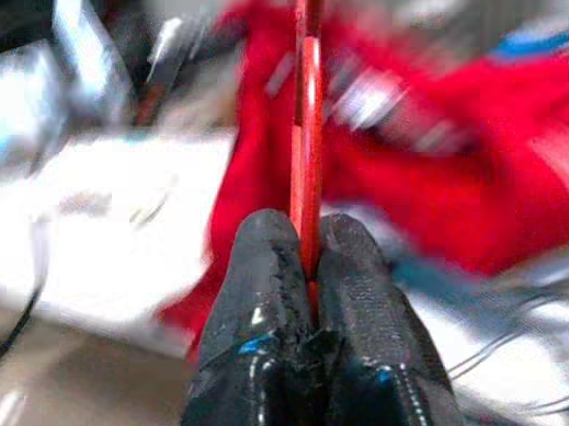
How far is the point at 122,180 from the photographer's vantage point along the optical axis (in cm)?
83.5

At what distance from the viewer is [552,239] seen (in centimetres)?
26.6

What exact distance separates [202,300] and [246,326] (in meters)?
0.425

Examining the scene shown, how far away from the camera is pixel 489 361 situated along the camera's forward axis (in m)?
0.328

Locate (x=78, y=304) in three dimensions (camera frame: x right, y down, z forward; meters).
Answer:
(-0.247, 0.110, 0.520)

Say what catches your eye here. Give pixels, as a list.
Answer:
- thin red hanger (305, 106)

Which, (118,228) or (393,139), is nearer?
(393,139)

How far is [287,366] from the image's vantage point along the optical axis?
0.055 meters

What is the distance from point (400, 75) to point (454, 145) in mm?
59

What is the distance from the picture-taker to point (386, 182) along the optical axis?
1.019ft

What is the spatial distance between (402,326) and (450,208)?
9.56 inches

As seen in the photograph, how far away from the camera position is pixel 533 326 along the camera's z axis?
319 mm

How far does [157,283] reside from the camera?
0.545m

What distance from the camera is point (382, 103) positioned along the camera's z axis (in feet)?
0.999

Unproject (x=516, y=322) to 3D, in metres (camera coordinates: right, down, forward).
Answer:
(0.169, 0.080, 0.329)

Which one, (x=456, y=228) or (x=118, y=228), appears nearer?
(x=456, y=228)

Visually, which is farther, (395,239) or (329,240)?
(395,239)

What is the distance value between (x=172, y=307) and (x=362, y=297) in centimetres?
42.9
